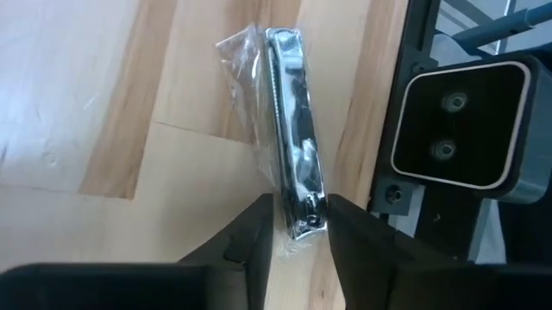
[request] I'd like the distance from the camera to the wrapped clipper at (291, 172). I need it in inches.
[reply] Approx. 3.5 inches
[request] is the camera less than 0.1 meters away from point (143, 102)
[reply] Yep
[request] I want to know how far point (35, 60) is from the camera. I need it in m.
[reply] Approx. 0.063 meters
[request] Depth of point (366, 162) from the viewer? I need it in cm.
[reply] Approx. 10.6 centimeters
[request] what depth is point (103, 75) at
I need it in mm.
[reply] Approx. 66 millimeters
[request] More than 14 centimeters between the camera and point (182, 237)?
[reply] Nope
